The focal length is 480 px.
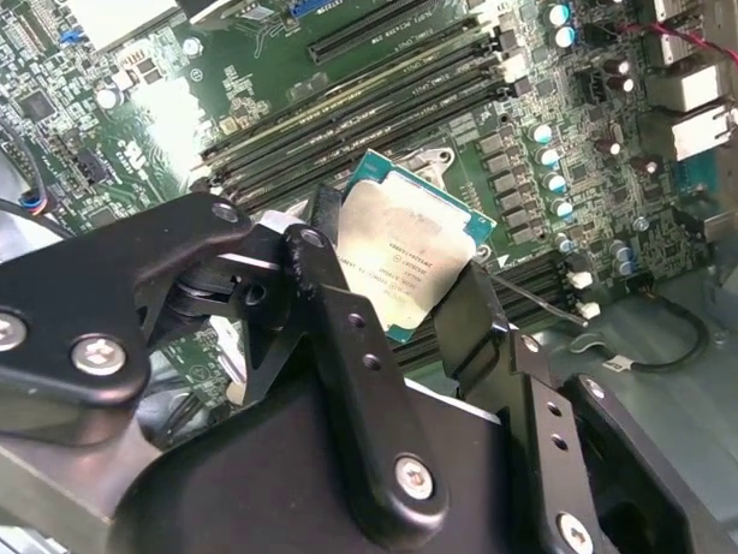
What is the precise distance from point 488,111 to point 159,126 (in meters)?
0.157

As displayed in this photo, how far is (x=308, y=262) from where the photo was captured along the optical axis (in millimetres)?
102

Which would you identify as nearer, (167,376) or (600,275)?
(600,275)

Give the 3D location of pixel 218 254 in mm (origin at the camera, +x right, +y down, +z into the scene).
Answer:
(-31, -5, 98)

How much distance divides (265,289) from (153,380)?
0.242 m

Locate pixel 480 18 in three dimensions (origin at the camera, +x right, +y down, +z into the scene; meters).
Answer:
(0.045, -0.105, 0.191)

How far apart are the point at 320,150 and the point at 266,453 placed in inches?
7.32

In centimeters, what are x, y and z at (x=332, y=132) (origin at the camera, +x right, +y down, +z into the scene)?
(-1.7, -6.9, 22.6)

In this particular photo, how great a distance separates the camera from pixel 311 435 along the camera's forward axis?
6.9 cm

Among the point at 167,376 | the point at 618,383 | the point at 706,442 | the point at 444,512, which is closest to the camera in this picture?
the point at 444,512

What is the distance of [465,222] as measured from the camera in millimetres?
141

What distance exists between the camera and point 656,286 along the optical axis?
272 millimetres

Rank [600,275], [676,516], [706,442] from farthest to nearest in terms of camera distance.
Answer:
1. [600,275]
2. [706,442]
3. [676,516]

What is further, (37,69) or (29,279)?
(37,69)

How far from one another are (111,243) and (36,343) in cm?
2.6

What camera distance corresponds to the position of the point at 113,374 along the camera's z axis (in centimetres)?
6.0

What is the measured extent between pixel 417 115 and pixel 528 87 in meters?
0.050

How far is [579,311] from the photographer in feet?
0.864

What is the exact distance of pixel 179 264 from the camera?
0.087 meters

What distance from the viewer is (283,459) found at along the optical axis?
0.064 m

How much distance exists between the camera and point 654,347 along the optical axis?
9.44 inches

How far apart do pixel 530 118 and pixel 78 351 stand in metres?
0.221

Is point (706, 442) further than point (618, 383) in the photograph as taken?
No
